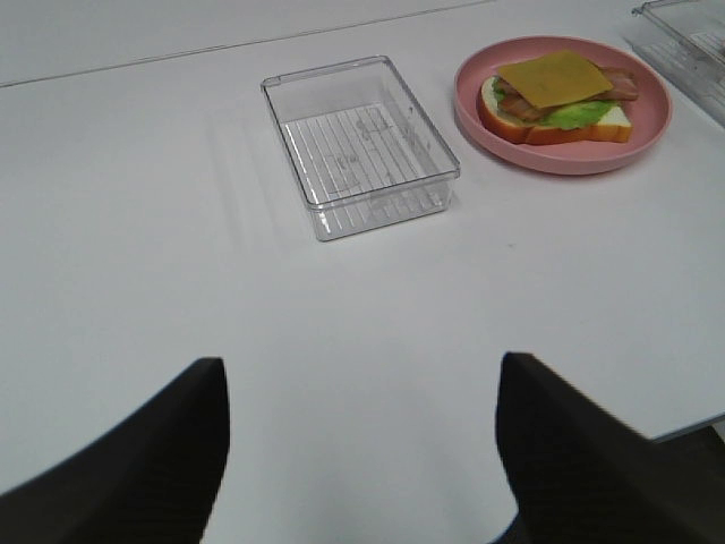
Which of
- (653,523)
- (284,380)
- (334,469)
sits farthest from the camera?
(284,380)

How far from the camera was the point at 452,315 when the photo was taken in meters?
0.425

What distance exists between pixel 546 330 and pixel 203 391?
0.357 m

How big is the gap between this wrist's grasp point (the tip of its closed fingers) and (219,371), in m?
0.030

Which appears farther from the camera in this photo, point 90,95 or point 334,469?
point 90,95

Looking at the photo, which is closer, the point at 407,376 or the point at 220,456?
the point at 220,456

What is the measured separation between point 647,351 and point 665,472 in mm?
370

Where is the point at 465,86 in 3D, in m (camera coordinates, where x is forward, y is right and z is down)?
(0.597, 0.111, -0.170)

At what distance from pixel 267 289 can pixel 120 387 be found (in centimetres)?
12.4

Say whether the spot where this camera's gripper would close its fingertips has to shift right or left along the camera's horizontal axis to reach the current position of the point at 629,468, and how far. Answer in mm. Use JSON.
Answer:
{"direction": "right", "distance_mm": 36}

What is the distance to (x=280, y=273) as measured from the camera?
0.456 metres

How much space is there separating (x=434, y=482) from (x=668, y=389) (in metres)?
0.175

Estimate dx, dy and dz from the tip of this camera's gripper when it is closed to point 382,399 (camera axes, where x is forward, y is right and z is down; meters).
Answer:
(0.260, 0.015, 0.072)

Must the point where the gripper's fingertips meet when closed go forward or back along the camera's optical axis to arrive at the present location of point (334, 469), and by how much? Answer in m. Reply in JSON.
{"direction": "forward", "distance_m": 0.230}

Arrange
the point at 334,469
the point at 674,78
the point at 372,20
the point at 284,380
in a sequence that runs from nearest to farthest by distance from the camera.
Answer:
the point at 334,469 < the point at 284,380 < the point at 674,78 < the point at 372,20

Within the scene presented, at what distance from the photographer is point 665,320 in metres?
0.419

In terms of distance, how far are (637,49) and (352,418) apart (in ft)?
1.830

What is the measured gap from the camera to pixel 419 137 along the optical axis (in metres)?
0.532

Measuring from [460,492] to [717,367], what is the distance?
0.206 meters

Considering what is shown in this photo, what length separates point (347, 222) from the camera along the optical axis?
1.550 feet

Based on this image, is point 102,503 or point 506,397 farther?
point 506,397

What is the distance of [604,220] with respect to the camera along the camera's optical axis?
1.598 feet

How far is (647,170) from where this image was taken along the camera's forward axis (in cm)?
52.7

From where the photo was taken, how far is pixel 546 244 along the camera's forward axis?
0.471 metres

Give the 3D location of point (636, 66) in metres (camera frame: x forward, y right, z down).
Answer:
(0.583, 0.285, -0.187)

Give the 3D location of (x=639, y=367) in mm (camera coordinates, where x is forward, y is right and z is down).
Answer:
(394, 195, 84)

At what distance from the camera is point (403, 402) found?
38.0cm
